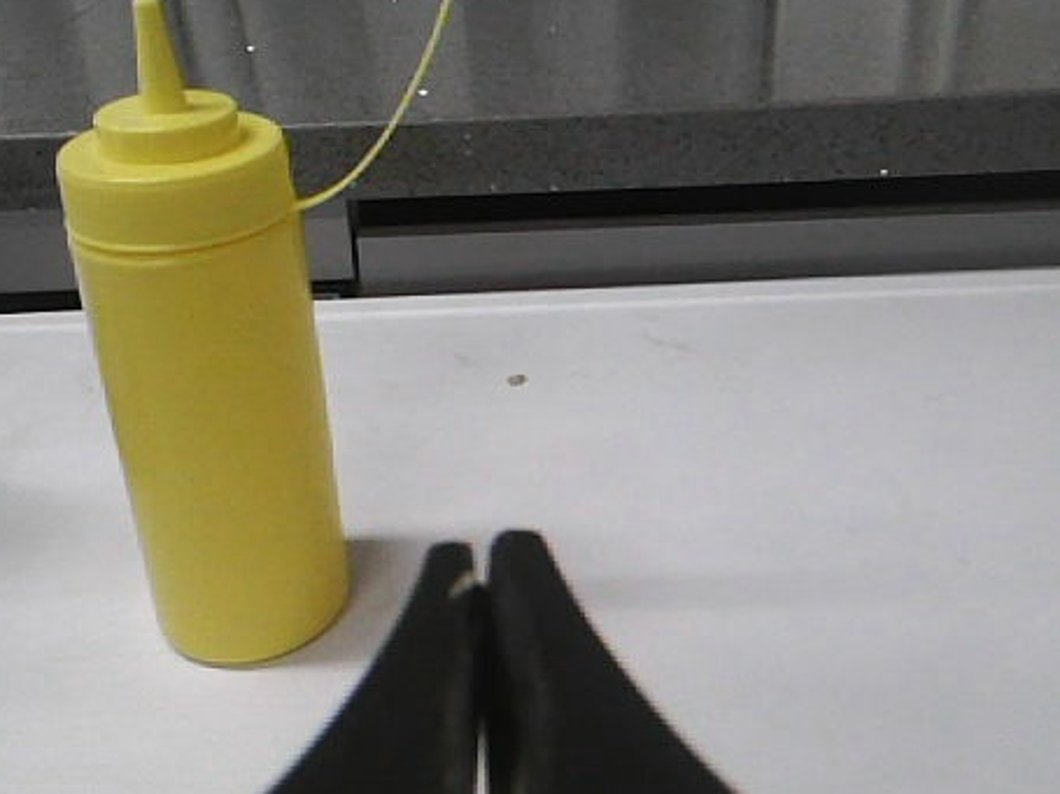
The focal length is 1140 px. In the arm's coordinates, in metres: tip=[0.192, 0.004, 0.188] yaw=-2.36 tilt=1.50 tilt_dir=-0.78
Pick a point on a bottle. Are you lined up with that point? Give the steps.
Bottle: pixel (178, 192)
Going straight down, the gripper lands: below the image
Gap right in the image ≈ -0.083 m
Gap up in the image ≈ 0.186 m
Image right, in the arm's axes = (cos(yaw), sin(yaw)) = (cos(-2.36), sin(-2.36)) = (-0.710, -0.704)
Image up, in the arm's axes = (-sin(yaw), cos(yaw)) = (0.704, -0.710)
Move = gap right × image right + gap up × image up = -0.083 × (-0.710, -0.704) + 0.186 × (0.704, -0.710) = (0.190, -0.074) m
Target = tip + move = (0.192, 0.004) + (0.190, -0.074) = (0.382, -0.070) m
Distance to move = √(0.190² + (-0.074)²) = 0.204 m
Lined up (within 0.02 m)? 0.204 ≥ 0.02, so no
